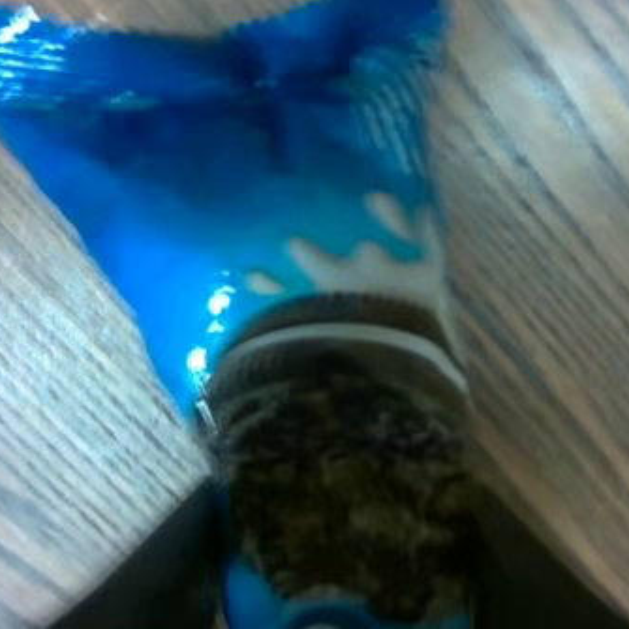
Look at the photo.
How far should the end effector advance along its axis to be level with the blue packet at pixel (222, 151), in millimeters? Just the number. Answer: 16
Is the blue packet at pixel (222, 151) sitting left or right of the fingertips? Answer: left
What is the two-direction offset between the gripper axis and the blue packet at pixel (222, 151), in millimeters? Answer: 17 to the left, 53 up
